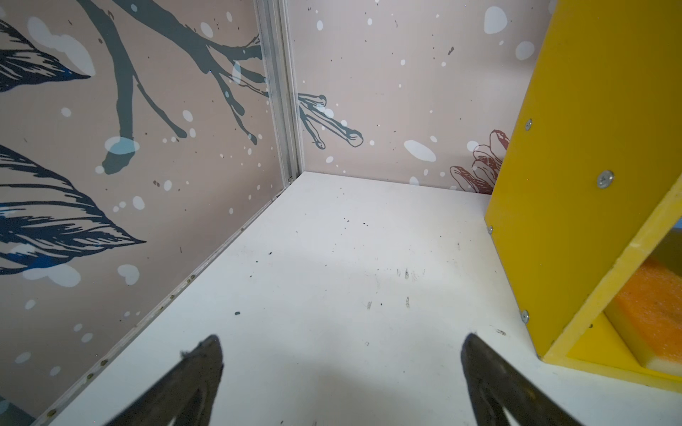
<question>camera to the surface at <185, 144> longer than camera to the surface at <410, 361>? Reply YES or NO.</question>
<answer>YES</answer>
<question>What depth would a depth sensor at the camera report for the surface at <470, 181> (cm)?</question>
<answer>46.2 cm</answer>
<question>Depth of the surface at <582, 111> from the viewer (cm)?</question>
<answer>18.2 cm</answer>
